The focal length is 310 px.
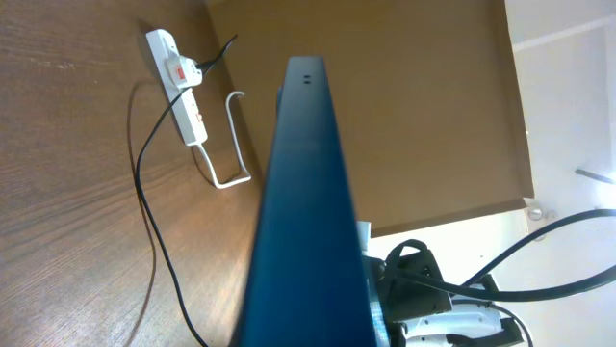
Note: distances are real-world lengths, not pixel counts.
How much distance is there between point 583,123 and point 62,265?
3.38m

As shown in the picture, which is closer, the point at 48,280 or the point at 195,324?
the point at 48,280

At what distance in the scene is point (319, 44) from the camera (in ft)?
3.01

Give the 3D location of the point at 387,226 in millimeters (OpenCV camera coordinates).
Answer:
(257, 169, 1022)

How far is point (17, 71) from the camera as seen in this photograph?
29.1cm

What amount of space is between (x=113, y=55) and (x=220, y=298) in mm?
419

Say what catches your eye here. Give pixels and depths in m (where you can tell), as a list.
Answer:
- dark blue slab (303,212)
- socket (190,118): 0.567 m

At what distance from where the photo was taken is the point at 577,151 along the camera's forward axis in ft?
8.50

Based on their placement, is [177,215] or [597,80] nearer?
[177,215]

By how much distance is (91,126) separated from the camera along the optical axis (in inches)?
14.23

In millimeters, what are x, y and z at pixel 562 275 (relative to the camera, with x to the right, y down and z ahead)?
(2348, 934, 2859)

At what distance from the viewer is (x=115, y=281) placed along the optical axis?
0.34 meters

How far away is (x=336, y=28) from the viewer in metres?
0.90

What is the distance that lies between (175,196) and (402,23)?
0.77m

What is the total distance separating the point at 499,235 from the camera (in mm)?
2848

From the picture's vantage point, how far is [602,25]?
7.513 feet

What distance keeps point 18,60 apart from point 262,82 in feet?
2.30

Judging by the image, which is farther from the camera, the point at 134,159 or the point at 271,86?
the point at 271,86
